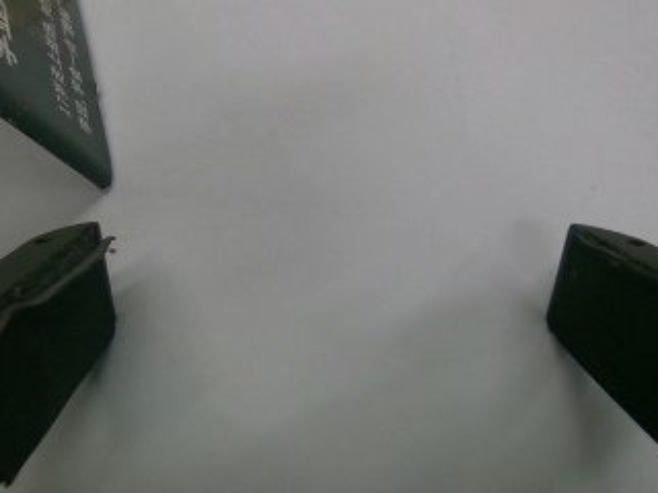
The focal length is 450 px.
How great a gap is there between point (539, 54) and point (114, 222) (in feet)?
0.411

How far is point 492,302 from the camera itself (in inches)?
4.04

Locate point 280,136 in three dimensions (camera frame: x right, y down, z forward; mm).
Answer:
(-13, -29, 115)

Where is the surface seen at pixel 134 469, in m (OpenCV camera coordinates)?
(-0.038, 0.044, 0.085)

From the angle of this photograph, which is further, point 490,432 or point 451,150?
point 451,150

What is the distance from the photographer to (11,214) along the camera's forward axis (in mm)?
102

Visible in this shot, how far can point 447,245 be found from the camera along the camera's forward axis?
0.107 m

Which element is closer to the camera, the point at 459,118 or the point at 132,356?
the point at 132,356

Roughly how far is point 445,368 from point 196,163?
0.250 ft

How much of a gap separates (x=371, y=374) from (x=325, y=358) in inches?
0.40

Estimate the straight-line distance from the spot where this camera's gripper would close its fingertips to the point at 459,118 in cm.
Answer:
4.9

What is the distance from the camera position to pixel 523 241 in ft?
0.357

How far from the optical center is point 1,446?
0.179 feet

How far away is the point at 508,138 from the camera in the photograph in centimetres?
11.9

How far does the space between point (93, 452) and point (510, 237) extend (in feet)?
0.337

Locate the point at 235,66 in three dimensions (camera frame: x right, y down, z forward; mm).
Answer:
(-26, -50, 123)

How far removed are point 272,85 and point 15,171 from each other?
0.070 m

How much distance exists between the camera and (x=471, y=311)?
0.333ft

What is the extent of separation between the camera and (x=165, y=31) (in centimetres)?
12.6

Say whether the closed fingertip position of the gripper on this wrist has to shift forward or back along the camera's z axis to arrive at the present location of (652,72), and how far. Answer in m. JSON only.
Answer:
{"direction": "forward", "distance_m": 0.019}

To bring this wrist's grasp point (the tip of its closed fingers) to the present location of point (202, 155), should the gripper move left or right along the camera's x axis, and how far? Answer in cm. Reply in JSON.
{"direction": "left", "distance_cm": 3.5}

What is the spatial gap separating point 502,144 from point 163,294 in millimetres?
93

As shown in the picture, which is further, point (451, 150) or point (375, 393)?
point (451, 150)

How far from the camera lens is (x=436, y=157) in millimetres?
116

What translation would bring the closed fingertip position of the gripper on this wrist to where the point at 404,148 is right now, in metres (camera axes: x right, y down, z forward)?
(0.016, -0.027, 0.004)
